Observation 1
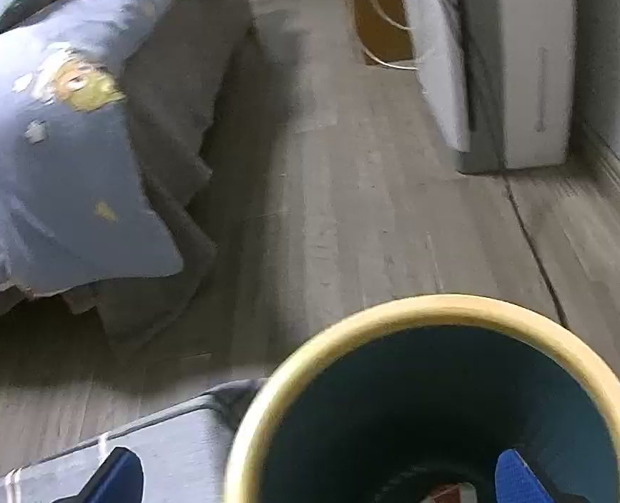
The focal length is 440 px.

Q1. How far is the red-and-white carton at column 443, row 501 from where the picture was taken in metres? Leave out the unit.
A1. 0.400

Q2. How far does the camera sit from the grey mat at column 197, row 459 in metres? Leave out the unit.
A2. 0.288

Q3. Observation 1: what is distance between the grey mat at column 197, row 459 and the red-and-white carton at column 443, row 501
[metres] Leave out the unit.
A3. 0.281

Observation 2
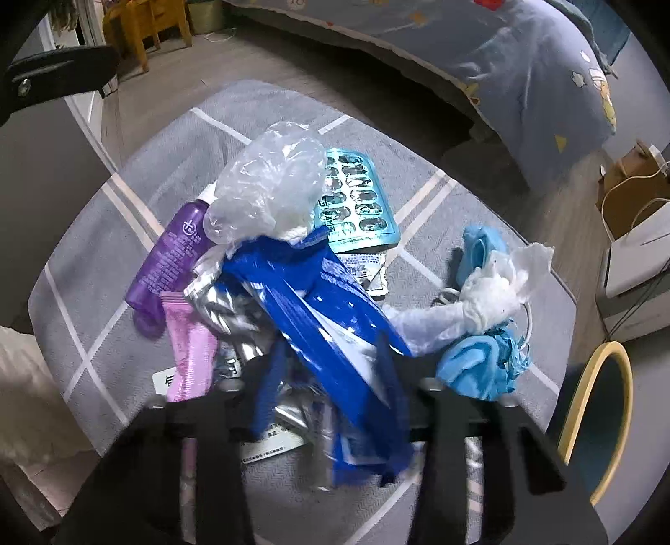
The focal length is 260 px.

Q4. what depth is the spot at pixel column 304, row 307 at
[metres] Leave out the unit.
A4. 0.112

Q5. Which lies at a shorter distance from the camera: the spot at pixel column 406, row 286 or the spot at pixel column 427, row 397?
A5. spot at pixel column 427, row 397

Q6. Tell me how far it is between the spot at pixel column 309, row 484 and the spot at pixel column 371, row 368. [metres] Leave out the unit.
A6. 0.106

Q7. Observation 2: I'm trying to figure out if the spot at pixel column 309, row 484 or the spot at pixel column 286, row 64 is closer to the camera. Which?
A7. spot at pixel column 309, row 484

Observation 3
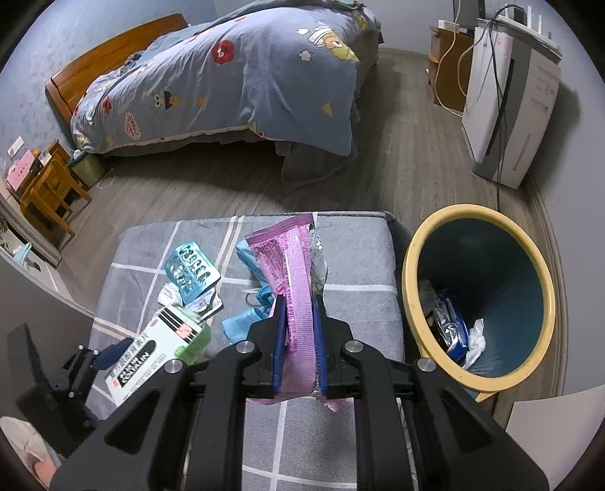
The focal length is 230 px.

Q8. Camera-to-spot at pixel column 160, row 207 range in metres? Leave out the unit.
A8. 0.796

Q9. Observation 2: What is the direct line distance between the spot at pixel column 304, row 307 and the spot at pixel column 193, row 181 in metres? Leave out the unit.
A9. 0.172

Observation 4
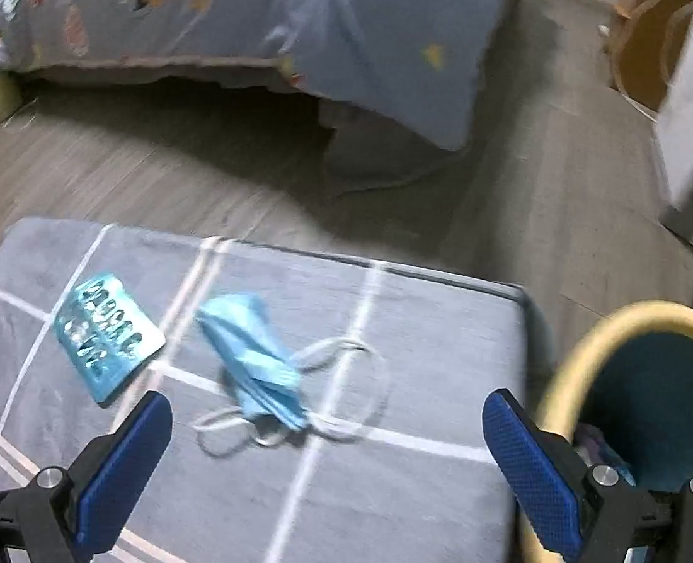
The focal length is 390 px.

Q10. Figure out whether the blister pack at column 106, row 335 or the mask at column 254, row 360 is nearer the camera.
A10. mask

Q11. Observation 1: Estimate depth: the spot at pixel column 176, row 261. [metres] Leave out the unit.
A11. 0.577

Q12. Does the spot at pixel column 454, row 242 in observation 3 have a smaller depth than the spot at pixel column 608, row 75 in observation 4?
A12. Yes

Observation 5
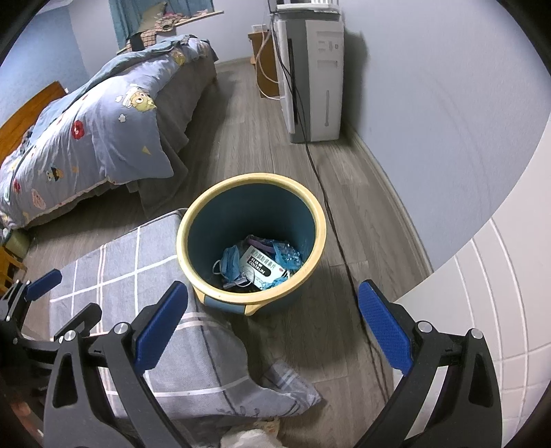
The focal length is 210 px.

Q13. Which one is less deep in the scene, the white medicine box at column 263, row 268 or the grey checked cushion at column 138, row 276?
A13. grey checked cushion

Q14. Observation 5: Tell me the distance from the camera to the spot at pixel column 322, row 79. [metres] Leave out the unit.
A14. 0.666

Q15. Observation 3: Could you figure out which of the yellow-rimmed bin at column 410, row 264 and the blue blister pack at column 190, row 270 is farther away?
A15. blue blister pack

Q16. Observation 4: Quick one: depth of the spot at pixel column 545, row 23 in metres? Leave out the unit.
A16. 1.287

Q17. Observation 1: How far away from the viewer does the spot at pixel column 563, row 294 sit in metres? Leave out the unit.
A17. 0.571

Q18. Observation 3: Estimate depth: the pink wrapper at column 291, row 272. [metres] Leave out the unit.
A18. 0.125

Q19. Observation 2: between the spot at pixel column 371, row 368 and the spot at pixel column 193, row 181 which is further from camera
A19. spot at pixel column 193, row 181

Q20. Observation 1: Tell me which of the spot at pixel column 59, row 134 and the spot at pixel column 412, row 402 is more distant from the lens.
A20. spot at pixel column 59, row 134

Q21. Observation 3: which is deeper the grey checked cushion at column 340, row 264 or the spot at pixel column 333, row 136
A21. spot at pixel column 333, row 136

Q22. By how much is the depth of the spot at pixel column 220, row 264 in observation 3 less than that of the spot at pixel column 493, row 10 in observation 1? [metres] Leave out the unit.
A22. 0.247

